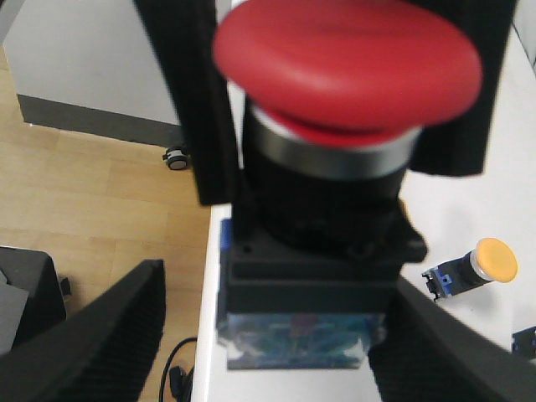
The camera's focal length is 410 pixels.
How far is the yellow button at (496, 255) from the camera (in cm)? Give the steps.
Physical span ≈ 3.6 cm
Opposite edges: (496, 239), (496, 280)
Span in the image = 280 - 239 = 41 px
Distance = focal length · physical span / span in the image = 410 · 3.6 / 41 = 36.0 cm
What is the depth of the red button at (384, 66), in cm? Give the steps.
Physical span ≈ 3.6 cm
Opposite edges: (218, 66), (480, 66)
Span in the image = 480 - 218 = 262 px
Distance = focal length · physical span / span in the image = 410 · 3.6 / 262 = 5.6 cm
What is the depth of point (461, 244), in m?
0.438
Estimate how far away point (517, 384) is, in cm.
6.2
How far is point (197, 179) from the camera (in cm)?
6.7
